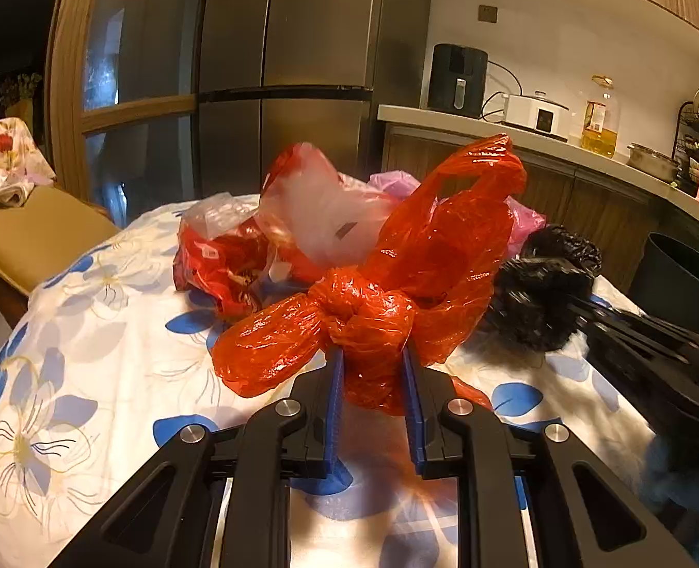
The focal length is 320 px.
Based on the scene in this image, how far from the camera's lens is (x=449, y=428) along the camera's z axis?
0.234 feet

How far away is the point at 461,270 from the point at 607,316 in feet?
0.376

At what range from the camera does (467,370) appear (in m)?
0.207

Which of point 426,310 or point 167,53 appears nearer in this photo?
point 426,310

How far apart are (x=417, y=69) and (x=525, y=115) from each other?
513 mm

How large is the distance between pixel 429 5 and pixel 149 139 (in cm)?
131.2

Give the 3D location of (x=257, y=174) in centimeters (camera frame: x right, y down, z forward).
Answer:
(-32.5, -37.5, 103.4)

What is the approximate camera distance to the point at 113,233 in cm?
65.6

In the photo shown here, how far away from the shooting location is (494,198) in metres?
0.107

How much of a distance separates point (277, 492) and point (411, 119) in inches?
38.72

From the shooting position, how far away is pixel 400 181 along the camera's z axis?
28.9 cm

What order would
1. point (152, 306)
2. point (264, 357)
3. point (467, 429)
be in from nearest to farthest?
point (467, 429) → point (264, 357) → point (152, 306)

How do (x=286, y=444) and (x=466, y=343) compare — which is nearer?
(x=286, y=444)

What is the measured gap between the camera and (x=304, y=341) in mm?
116

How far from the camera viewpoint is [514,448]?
0.064 m

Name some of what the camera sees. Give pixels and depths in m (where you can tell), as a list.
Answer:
- cushioned chair [29, 232]
- flowered tablecloth [91, 346]
- knotted red plastic bag [370, 304]: 0.117 m

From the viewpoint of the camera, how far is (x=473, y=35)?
1024 millimetres

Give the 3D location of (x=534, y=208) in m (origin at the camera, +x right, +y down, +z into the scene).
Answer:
(0.560, -0.226, 0.834)
